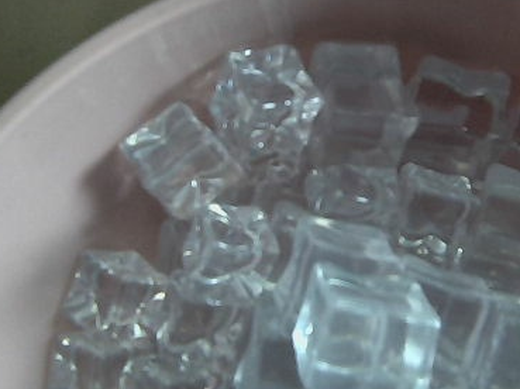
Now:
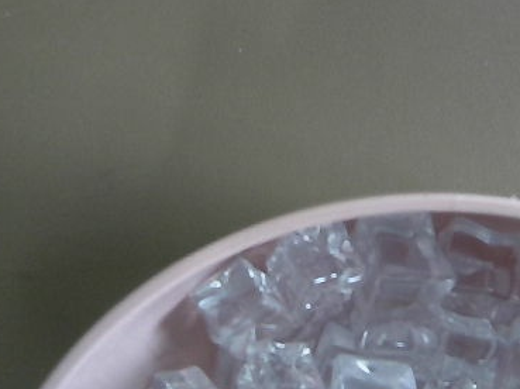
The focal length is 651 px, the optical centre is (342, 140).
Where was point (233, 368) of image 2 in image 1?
[176, 242]
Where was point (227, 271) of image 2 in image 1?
[164, 115]
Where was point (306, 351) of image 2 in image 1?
[260, 216]
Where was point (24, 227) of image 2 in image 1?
out of view
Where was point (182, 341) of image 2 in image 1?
[115, 217]
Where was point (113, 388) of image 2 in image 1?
[29, 252]
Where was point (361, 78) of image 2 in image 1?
out of view
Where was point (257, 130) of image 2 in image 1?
out of view
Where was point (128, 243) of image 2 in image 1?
hidden
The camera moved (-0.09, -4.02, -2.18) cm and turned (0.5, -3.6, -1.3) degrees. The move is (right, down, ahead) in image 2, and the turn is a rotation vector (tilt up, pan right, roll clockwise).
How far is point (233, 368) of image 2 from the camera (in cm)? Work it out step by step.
In image 1: (176, 242)
Lens distortion: small
Without the rotation = (176, 242) rotated by (-0.5, 3.6, 1.3) degrees = (216, 243)
Shift in y = 243 - 368 = -125 px
Pixels from centre = 243 - 140 = 103 px
Depth = (focal length * move down - pixels from centre * move ahead) / shift = (651 * (-4.02) - 103 * (-2.18)) / (-125) = (-2617.02 - (-224.54)) / (-125) = -2392.48 / (-125) = 19.1 cm
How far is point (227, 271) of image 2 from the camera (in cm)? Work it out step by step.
In image 1: (164, 115)
Lens distortion: small
Without the rotation = (164, 115) rotated by (-0.5, 3.6, 1.3) degrees = (208, 118)
Shift in y = 118 - 271 = -153 px
Pixels from centre = 118 - 140 = -22 px
Depth = (focal length * move down - pixels from centre * move ahead) / shift = (651 * (-4.02) - (-22) * (-2.18)) / (-153) = (-2617.02 - 47.96) / (-153) = -2664.98 / (-153) = 17.4 cm
